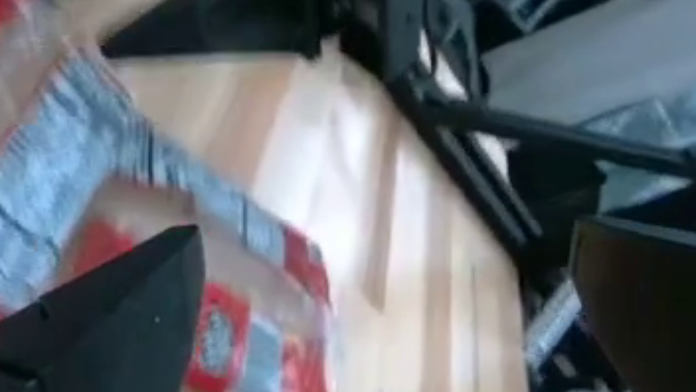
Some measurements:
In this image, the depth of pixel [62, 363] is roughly 67 mm.
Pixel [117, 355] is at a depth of 78 mm.
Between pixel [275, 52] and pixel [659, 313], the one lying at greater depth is pixel [275, 52].
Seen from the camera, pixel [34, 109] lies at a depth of 233 mm.
